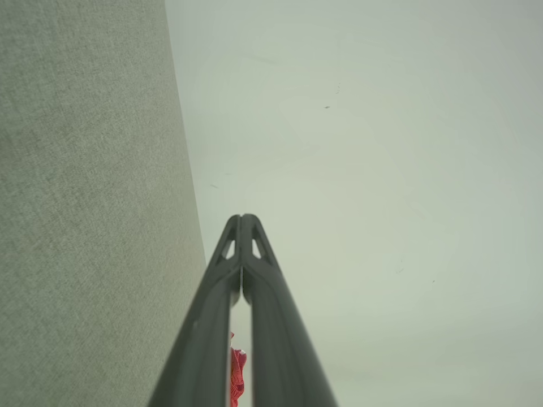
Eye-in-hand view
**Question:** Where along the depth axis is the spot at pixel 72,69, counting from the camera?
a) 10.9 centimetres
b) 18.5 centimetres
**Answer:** b

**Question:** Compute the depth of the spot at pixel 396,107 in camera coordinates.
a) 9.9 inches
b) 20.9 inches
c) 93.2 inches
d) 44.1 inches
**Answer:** b

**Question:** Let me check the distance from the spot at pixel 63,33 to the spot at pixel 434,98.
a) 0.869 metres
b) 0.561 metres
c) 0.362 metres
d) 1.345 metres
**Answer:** b

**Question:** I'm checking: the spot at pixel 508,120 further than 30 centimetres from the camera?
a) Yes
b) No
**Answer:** a

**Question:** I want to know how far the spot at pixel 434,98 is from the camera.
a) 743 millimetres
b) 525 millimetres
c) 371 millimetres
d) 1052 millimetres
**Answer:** b

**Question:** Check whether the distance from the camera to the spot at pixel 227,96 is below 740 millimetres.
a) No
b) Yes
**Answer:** b

